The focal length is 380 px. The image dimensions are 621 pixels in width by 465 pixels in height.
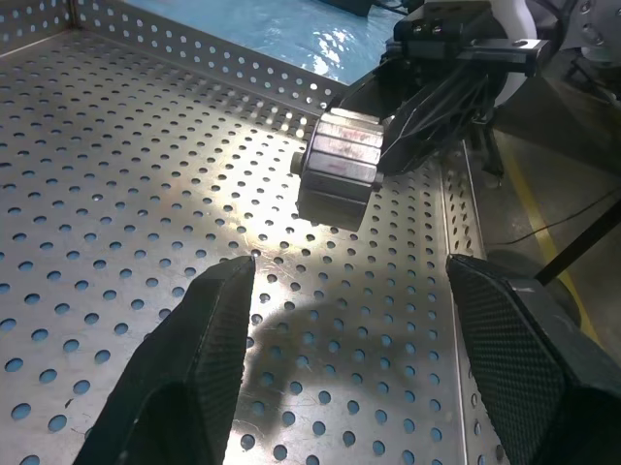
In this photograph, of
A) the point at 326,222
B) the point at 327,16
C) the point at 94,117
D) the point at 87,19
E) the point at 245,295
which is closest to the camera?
the point at 245,295

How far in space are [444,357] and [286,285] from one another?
0.331 feet

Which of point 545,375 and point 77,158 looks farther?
point 77,158

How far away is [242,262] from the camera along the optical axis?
0.330 ft

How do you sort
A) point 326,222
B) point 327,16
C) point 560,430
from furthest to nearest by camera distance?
point 327,16
point 326,222
point 560,430

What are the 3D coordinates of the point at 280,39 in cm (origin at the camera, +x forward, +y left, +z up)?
(50.2, 4.2, 26.5)

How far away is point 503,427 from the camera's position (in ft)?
0.25

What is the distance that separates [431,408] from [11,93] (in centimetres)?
35.3

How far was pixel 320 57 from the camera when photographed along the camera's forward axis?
1.617ft

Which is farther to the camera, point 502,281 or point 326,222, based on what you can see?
point 326,222

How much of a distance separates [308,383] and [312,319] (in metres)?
0.04

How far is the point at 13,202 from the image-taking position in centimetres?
21.3

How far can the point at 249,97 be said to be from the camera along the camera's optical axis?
36.8 centimetres

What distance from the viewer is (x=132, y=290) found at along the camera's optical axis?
0.644ft

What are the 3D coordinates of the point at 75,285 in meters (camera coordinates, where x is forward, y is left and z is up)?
(0.189, 0.119, -0.024)

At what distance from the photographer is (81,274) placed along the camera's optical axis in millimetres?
195

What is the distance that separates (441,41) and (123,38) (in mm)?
331

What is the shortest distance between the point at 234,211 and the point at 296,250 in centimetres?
5.0

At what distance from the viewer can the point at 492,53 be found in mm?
166

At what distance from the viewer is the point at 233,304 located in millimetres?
85

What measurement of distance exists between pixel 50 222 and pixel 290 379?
15.8cm

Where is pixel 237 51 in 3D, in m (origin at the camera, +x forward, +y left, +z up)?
(0.363, 0.072, 0.179)

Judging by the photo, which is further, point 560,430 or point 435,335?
point 435,335
